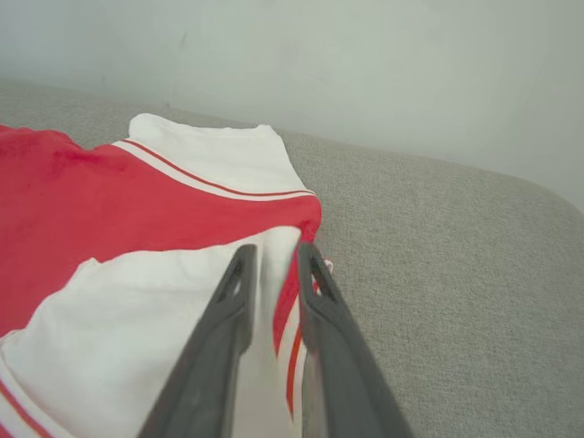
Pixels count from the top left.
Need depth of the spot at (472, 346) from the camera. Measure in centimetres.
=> Approximately 20.1 cm.
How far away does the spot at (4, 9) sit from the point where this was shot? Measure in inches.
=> Approximately 16.6 in.
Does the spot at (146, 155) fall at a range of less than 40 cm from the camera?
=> Yes.
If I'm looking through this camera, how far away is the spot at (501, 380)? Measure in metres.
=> Approximately 0.190 m.
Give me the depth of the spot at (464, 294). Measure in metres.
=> Approximately 0.228 m.
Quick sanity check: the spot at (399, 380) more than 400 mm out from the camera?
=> No.
